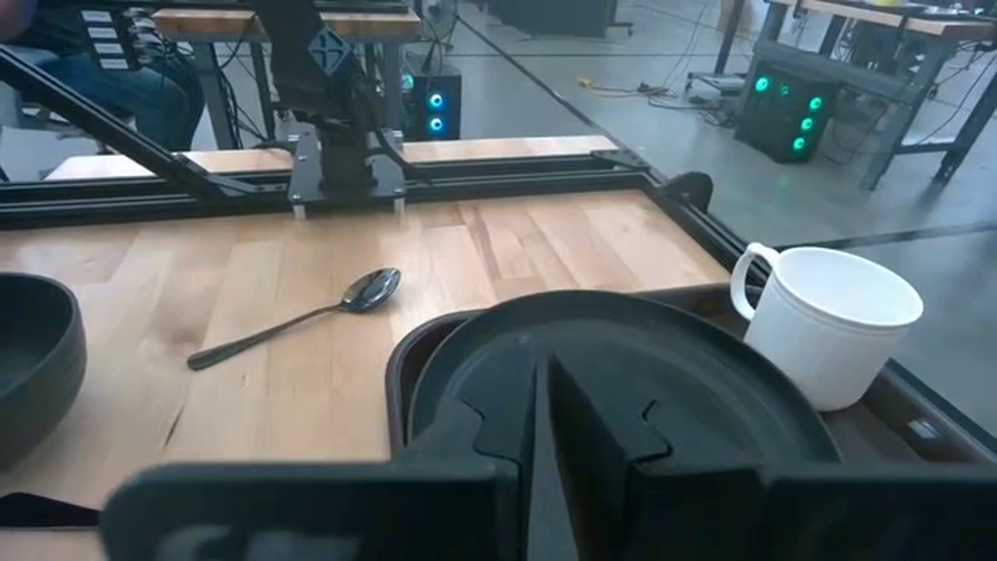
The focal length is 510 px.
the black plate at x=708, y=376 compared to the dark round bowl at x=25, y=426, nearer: dark round bowl
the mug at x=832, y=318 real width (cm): 12.2
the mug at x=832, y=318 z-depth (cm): 30.6
